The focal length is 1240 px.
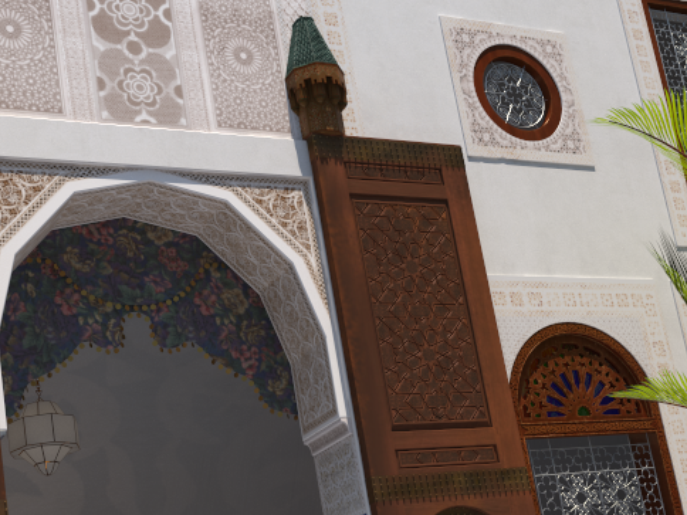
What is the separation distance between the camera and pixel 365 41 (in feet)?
14.4

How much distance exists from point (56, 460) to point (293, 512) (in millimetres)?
1698

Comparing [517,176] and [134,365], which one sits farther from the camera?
[134,365]

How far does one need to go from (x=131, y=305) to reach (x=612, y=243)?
1792 mm

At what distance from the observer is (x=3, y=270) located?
344 centimetres

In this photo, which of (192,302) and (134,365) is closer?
(192,302)

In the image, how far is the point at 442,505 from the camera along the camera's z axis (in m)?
3.72

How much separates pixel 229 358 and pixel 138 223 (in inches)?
20.4

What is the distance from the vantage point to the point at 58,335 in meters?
3.75

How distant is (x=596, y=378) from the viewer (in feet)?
14.2

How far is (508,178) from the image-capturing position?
447 centimetres

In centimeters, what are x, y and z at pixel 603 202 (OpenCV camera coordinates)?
(96, -20, 464)

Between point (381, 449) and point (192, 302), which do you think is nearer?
point (381, 449)

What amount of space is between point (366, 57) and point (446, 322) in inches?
39.1

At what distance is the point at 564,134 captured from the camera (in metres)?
4.68

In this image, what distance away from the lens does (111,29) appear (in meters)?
3.93

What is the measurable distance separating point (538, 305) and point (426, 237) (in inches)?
19.6

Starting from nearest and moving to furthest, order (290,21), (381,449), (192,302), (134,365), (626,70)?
(381,449) → (192,302) → (290,21) → (626,70) → (134,365)

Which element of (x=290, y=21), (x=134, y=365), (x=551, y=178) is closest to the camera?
(x=290, y=21)

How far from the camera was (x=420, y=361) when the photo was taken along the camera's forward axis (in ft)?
12.8

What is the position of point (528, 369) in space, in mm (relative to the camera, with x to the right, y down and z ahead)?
(628, 381, 4209)

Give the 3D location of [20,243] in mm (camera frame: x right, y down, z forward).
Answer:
(-902, -37, 3500)

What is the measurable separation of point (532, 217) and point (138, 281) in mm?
1430
